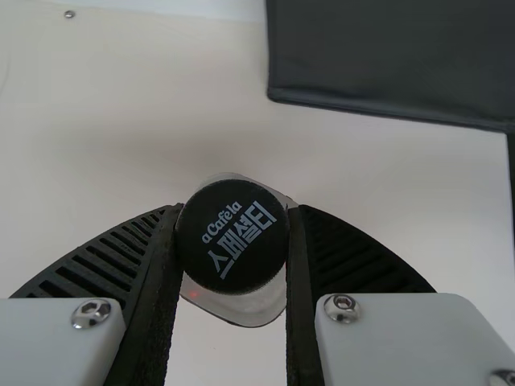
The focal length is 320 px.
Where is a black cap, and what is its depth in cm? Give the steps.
Pixel: (231, 229)
Edge pixels: (231, 179), (231, 293)
Apparent size = 293 - 179 = 114 px
True size ~ 3.7 cm
Distance from the camera = focal length * true size / apparent size = 320 * 3.7 / 114 = 10.4 cm
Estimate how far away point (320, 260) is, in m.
0.087
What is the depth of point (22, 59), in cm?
43.7
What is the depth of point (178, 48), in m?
0.432
